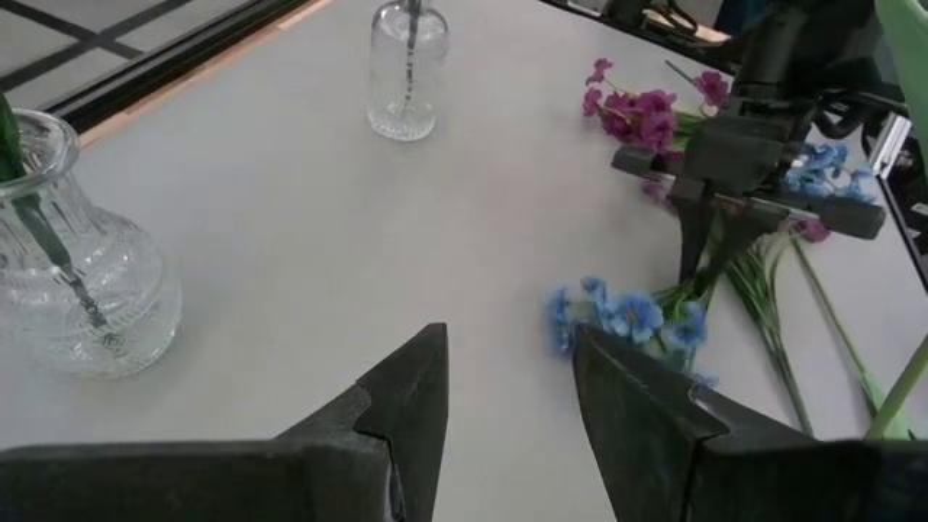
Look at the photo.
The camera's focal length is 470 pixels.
### Measure the gap from the fingertips to the blue bloom at (635,321). No need to be exact. Use a full sentence.
The blue bloom at (635,321) sits 24 cm from the gripper's fingertips.

### How far do I need to slide sideways to line up with the leaf at (872,393)? No need to be exact. Use a full sentence.
For the fingers to line up with the leaf at (872,393), the hand should shift 31 cm right.

### Where along the depth axis is the leaf at (872,393), counting from the camera? No need to be exact. Use a full sentence.
In this image, the depth of the leaf at (872,393) is roughly 37 cm.

### From the wrist camera view, how far is the vase at (89,277) from the fingertips? No need to be exact. Use a full sentence.
The vase at (89,277) sits 19 cm from the gripper's fingertips.

